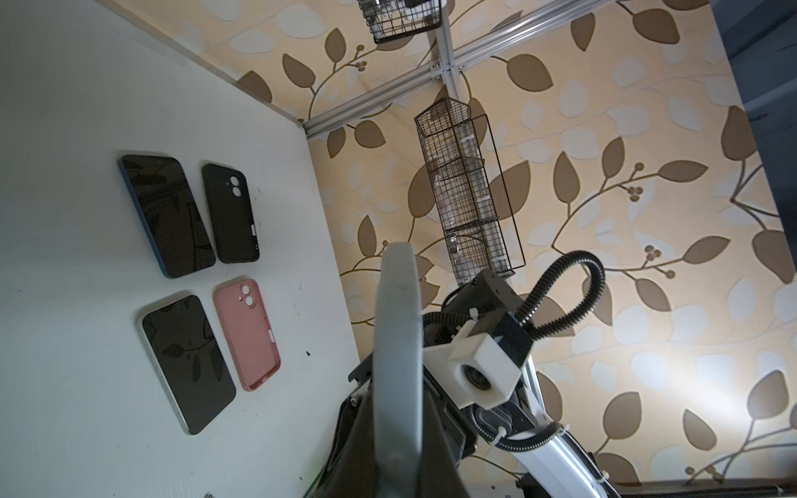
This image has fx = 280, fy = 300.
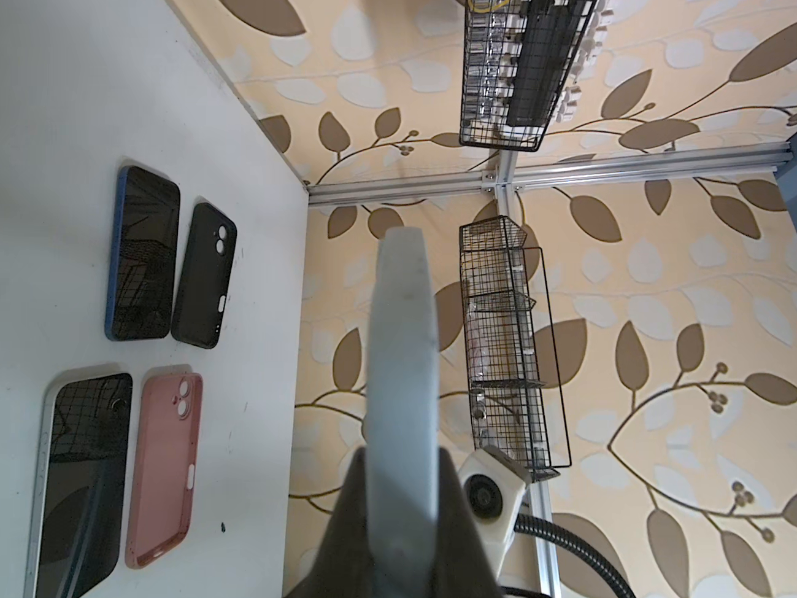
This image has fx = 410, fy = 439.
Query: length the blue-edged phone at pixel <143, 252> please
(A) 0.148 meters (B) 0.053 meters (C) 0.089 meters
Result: (A)
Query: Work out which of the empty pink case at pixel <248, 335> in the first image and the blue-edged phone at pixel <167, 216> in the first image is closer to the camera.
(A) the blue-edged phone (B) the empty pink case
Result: (A)
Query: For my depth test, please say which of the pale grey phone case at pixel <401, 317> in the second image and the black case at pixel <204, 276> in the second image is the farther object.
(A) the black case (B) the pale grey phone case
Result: (A)
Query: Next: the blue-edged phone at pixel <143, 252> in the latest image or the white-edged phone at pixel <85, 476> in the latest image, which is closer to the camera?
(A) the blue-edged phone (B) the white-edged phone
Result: (B)
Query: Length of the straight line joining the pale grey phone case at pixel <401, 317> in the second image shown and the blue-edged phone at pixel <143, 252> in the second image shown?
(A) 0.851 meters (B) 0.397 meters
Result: (B)
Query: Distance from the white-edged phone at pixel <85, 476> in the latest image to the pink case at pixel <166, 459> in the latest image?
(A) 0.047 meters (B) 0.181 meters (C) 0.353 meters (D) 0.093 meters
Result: (D)
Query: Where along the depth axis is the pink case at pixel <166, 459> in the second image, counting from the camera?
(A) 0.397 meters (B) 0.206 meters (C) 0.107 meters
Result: (A)
